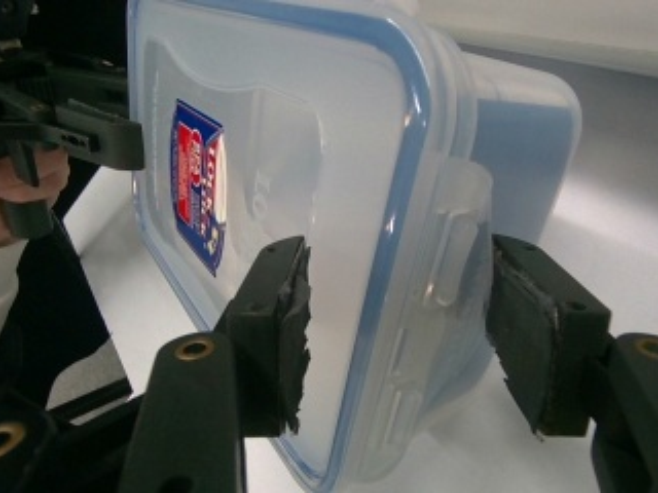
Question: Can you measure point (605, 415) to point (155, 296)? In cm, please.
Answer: 28.9 cm

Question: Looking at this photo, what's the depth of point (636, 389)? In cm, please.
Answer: 5.9 cm

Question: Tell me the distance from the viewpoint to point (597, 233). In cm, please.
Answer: 15.1 cm

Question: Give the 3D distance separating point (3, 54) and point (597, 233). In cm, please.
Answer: 30.7 cm

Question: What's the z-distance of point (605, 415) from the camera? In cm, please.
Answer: 6.6 cm

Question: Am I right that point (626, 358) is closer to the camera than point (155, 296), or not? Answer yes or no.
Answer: yes

